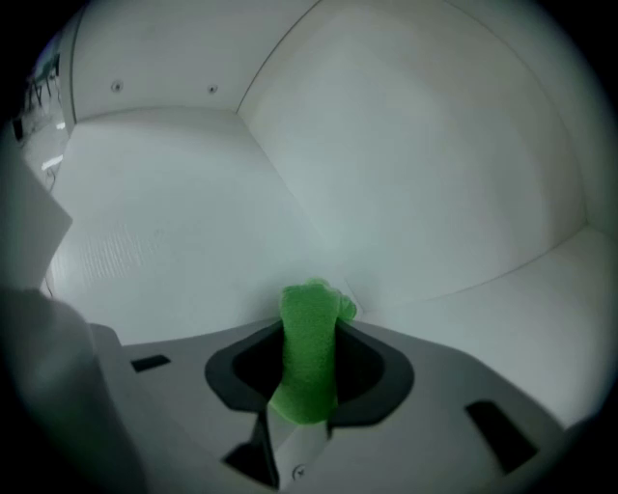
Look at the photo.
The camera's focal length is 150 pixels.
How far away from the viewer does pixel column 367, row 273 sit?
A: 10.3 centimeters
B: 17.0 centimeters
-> B
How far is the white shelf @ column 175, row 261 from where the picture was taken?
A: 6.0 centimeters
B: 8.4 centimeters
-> B
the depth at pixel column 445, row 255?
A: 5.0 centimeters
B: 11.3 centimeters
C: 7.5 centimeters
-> B
